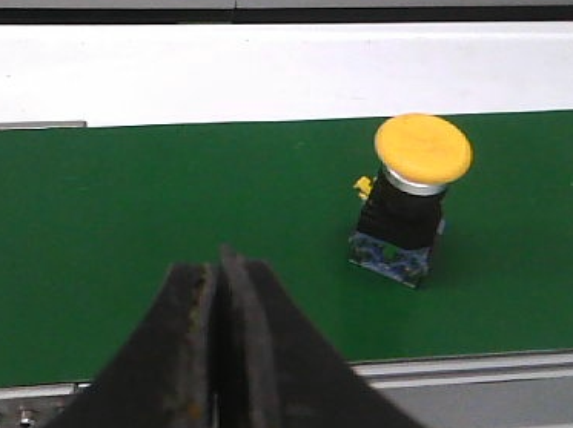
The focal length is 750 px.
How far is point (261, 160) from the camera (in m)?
0.40
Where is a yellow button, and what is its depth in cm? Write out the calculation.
Position in the image: (421, 146)
Endpoints: (377, 149), (470, 149)
Apparent size = 470 - 377 = 93 px
Physical size ~ 3.7 cm
Depth = focal length * physical size / apparent size = 750 * 3.7 / 93 = 29.8 cm
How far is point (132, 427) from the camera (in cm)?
6.9
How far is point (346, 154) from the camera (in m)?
0.41
